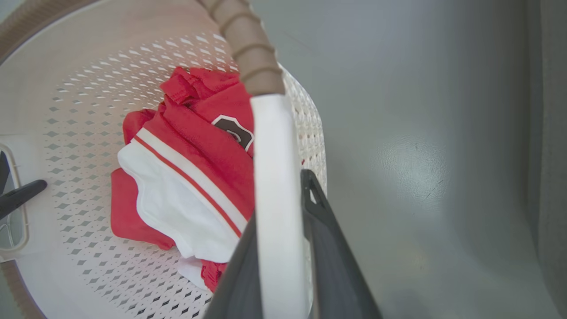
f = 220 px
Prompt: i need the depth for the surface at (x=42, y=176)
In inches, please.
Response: 7.4

